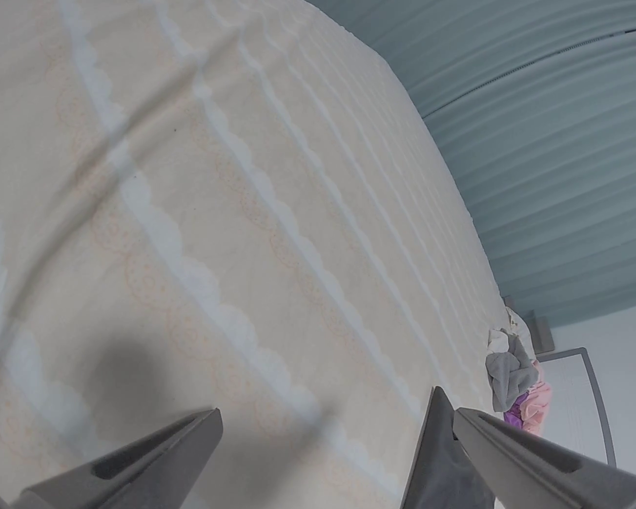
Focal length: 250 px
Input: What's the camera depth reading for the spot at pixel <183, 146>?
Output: The camera is 5.2in from the spot at pixel <183, 146>.
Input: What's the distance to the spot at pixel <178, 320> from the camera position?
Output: The spot at pixel <178, 320> sits about 3.9in away.
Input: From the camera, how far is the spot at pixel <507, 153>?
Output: I'd estimate 46.2in.
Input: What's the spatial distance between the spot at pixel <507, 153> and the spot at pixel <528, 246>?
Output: approx 23.3in
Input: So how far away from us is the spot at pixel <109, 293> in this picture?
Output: Approximately 3.3in.
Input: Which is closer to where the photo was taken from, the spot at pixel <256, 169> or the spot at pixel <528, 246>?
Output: The spot at pixel <256, 169>.
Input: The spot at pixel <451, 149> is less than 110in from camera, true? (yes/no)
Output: yes
